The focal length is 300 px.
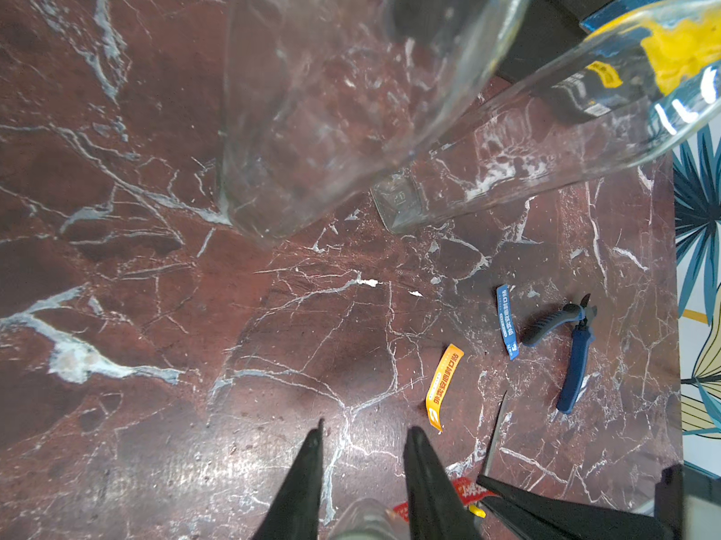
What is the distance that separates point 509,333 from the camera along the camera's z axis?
35.0 centimetres

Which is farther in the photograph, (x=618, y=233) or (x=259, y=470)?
(x=618, y=233)

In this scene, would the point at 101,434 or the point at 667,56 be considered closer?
the point at 667,56

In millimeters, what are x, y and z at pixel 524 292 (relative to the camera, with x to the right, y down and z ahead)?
(201, 26, 369)

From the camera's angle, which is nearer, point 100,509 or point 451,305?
point 100,509

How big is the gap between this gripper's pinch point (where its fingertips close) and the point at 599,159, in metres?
0.145

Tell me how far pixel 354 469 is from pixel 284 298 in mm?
148

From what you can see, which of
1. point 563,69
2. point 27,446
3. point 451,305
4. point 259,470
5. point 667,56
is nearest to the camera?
point 667,56

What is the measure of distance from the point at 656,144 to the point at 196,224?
0.248 metres

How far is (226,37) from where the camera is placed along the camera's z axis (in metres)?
0.225

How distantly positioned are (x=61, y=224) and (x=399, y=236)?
238 mm

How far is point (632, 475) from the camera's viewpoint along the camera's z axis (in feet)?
1.551

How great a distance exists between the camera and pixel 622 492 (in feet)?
1.501

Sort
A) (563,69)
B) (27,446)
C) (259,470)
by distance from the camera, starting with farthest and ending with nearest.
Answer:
(259,470)
(27,446)
(563,69)

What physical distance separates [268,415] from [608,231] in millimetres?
545

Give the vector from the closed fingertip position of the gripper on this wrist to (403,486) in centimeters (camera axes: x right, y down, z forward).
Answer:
(3.8, 13.4, 18.0)

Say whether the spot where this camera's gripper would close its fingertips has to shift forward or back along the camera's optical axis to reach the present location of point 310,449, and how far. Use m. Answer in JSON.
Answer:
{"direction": "back", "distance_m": 0.017}

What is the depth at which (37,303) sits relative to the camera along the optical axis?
6.80 inches

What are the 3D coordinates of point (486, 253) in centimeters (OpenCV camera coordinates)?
(14.3, -1.8, 34.2)

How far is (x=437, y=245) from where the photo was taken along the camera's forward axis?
0.309m

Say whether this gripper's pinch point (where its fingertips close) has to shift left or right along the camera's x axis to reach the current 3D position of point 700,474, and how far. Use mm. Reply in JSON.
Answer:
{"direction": "right", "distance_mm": 151}

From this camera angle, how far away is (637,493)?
0.477m

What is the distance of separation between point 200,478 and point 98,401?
0.079m

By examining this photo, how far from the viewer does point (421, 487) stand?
7.1cm

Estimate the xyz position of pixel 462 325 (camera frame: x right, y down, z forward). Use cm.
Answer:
(10.8, 5.5, 31.9)

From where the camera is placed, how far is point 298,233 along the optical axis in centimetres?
24.4

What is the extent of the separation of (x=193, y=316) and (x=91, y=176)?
0.100 meters
